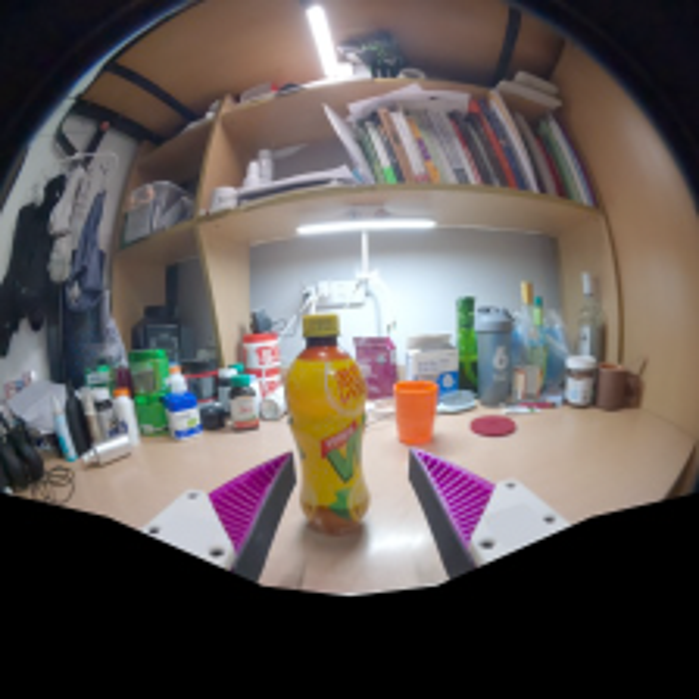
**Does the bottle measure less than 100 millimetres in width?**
yes

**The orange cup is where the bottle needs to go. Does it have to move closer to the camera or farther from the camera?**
farther

